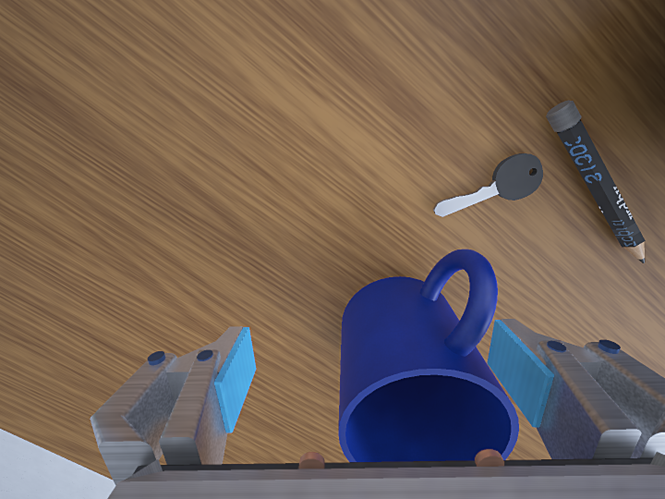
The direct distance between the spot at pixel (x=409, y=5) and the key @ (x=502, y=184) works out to 3.8 in.
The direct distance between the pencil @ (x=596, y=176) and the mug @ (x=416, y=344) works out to 4.9 in.
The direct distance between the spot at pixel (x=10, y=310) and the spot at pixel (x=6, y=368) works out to 2.4 in.
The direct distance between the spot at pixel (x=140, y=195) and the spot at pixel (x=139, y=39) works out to 3.1 in.
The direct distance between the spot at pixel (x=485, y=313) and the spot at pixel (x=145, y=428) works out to 4.5 in.
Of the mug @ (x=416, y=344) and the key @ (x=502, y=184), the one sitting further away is the key.
